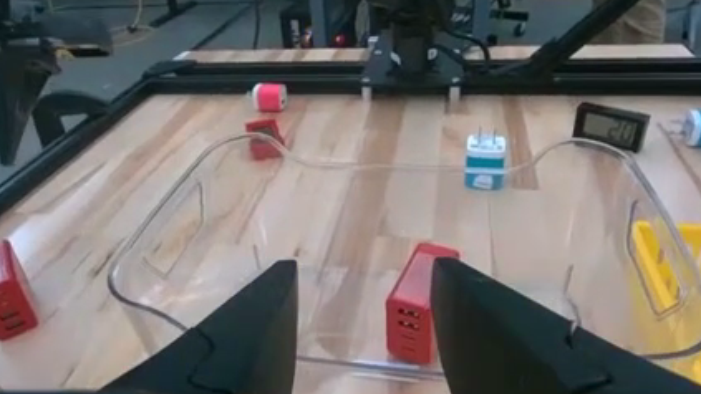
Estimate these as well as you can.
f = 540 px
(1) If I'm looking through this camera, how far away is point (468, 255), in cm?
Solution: approximately 41.7cm
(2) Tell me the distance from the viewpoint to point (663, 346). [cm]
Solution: approximately 28.1cm
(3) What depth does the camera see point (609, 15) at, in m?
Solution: approximately 0.607m
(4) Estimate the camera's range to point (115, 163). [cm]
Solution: approximately 58.6cm
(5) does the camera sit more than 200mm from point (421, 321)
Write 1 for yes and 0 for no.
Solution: 1
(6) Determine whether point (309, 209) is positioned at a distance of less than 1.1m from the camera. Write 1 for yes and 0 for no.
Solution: 1
